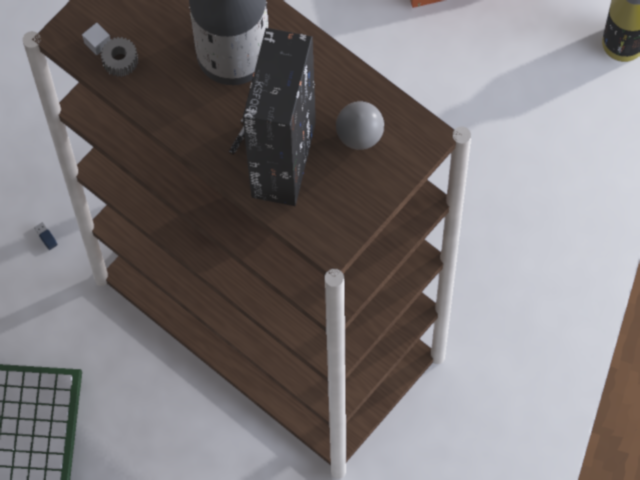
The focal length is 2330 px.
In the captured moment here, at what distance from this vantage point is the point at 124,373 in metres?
2.69

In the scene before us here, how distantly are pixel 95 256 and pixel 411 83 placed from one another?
0.46 meters

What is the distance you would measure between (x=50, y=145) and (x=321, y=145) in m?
0.78

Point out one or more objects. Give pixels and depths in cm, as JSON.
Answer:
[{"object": "USB stick", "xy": [46, 236], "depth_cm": 274.1}, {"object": "box", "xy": [280, 116], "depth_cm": 190.6}]

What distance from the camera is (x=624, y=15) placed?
2724 millimetres

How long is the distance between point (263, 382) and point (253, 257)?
471mm

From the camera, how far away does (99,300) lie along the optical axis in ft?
8.93

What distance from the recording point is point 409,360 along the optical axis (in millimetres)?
2674

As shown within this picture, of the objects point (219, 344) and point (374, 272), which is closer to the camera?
point (374, 272)

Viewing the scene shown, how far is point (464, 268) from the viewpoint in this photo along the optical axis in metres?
2.73

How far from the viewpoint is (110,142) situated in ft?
7.43

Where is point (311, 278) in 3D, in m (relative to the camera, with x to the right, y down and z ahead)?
(-0.008, 0.037, 2.212)

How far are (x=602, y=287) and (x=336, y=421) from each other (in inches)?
17.63

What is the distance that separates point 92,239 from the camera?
8.497 ft

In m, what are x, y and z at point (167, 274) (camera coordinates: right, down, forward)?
(-0.167, 0.038, 2.549)

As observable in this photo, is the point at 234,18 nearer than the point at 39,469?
Yes

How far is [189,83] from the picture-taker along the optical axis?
2.11 meters
